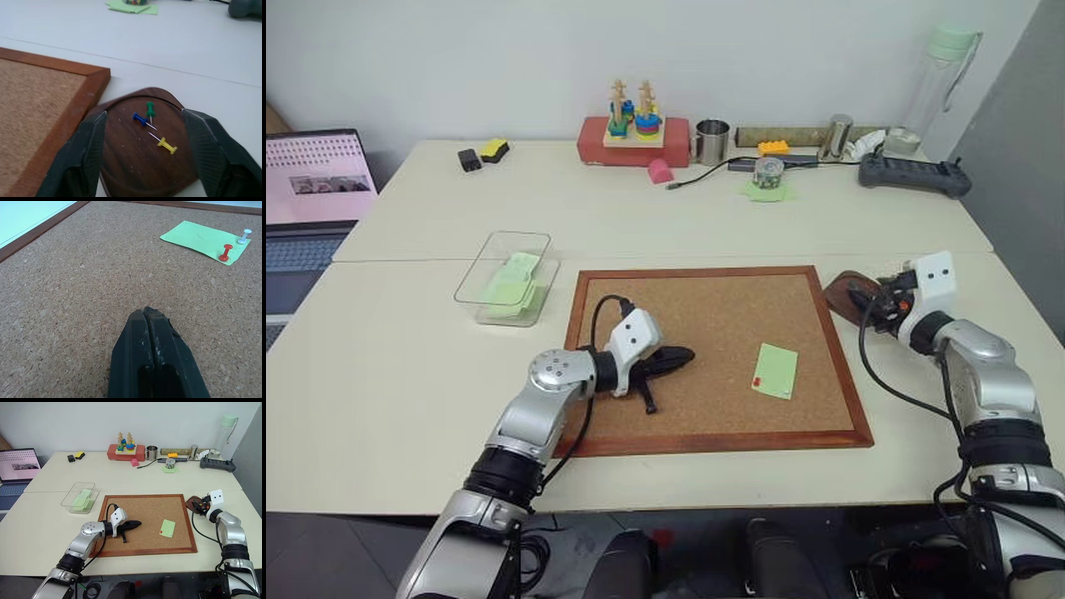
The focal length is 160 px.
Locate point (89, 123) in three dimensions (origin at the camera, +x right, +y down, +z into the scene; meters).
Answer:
(-0.019, 0.012, 0.078)

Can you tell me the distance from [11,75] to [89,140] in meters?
0.157

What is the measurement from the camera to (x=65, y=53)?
232mm

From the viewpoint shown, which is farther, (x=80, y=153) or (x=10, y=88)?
(x=10, y=88)

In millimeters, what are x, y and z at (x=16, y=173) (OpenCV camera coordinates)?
(-75, 50, 107)

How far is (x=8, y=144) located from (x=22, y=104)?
39mm

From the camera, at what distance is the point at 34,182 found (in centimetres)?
10.3

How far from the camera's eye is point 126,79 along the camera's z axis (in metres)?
0.195

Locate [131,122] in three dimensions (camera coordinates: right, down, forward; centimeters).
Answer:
(0.3, 2.2, 14.4)

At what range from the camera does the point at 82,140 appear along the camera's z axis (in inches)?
2.67

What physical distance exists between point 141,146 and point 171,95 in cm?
6.5

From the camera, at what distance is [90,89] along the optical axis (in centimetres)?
16.2

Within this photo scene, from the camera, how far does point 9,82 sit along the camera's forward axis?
16.5 cm

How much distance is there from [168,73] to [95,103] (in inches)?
4.04

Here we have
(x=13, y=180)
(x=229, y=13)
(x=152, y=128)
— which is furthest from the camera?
(x=229, y=13)

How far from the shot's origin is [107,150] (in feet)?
0.412

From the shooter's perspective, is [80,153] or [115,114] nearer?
[80,153]

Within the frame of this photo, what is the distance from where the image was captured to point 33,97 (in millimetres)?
152

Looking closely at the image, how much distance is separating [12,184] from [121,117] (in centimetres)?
9.0

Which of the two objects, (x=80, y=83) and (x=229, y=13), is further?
(x=229, y=13)

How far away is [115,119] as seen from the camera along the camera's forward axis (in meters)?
0.145

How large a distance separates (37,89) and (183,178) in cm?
15.3

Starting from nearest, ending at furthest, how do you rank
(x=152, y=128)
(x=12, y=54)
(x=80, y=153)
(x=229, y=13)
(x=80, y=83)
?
(x=80, y=153), (x=152, y=128), (x=80, y=83), (x=12, y=54), (x=229, y=13)
